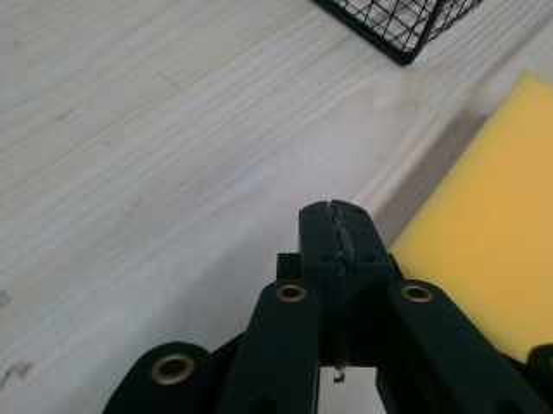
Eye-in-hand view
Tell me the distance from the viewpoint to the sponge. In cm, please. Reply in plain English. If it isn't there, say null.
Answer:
Depth: 12 cm.
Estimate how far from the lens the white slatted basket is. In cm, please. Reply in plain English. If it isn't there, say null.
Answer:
null
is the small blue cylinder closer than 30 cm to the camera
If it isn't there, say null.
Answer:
null
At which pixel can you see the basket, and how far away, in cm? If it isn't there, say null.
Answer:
(401, 26), 20 cm
